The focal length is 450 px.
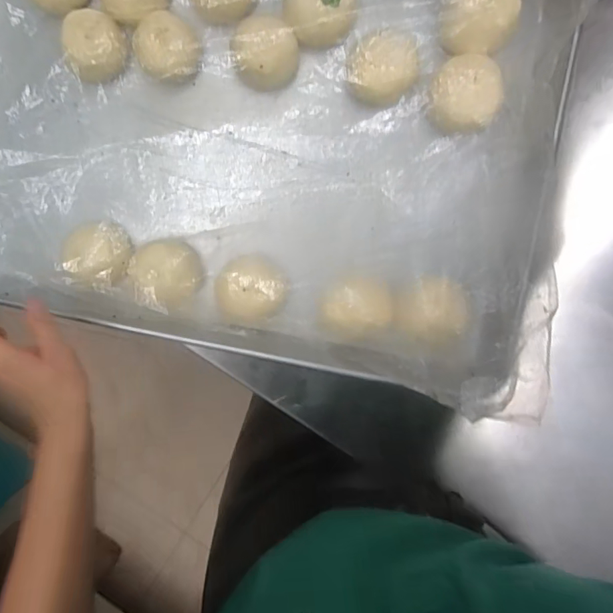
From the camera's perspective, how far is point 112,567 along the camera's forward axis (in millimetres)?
1501

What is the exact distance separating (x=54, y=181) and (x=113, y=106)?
103mm

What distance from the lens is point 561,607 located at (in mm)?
229

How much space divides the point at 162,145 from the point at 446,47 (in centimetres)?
29.3

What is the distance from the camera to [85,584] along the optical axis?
370 mm

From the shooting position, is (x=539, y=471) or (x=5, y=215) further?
(x=539, y=471)

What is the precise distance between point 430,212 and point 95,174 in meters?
0.348

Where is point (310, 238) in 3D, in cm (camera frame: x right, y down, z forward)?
(0.2, -7.1, 45.0)

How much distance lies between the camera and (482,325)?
0.425 m

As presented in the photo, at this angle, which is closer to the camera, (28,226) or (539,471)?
(28,226)

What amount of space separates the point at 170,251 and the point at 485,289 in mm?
294

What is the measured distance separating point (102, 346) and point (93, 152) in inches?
40.62

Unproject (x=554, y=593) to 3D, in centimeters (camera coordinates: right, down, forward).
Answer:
(11.1, 12.8, 23.9)

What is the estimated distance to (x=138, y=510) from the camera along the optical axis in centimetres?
153.2

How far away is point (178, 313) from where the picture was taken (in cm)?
43.3

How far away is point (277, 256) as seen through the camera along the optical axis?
45.3 centimetres

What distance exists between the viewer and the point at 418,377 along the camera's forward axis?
1.374 ft

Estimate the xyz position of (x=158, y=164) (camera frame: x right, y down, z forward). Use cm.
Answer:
(-15.9, -15.3, 45.3)

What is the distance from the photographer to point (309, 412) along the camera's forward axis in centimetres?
49.4

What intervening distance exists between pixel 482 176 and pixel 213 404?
114.8 cm

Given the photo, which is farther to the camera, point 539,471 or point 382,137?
point 539,471
